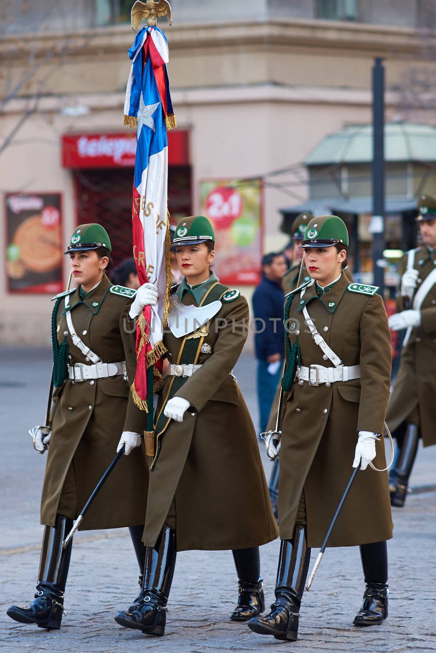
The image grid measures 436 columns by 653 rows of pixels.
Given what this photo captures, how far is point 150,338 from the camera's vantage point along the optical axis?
37.4 ft

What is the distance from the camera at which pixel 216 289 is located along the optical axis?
37.9ft

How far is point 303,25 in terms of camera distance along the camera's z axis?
1769 inches

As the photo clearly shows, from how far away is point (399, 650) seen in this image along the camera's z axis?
10.3 m

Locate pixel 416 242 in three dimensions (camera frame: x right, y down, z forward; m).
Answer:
(3.08, -1.30, 36.50)

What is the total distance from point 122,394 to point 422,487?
8138mm

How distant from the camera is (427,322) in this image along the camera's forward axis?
1786cm

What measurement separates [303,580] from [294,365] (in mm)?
1206

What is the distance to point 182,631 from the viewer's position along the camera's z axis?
11103 mm

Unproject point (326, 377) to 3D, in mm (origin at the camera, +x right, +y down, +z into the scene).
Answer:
(518, 247, 11289)

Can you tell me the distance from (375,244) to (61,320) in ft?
54.9

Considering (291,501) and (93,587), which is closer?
(291,501)

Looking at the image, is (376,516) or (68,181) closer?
(376,516)

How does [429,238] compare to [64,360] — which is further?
[429,238]

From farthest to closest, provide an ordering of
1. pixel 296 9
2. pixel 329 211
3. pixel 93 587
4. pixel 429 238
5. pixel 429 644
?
pixel 296 9 → pixel 329 211 → pixel 429 238 → pixel 93 587 → pixel 429 644

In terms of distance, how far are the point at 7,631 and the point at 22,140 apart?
37279mm

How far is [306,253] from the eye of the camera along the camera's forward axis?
11617mm

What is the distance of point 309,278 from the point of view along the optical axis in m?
17.9

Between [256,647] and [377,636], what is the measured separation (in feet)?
2.11

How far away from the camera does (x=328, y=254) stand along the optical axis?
11437 millimetres

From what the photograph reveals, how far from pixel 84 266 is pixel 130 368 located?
73cm

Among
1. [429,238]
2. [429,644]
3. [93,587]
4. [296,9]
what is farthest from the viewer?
[296,9]

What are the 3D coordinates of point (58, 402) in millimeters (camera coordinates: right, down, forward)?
(-824, 393, 12141)
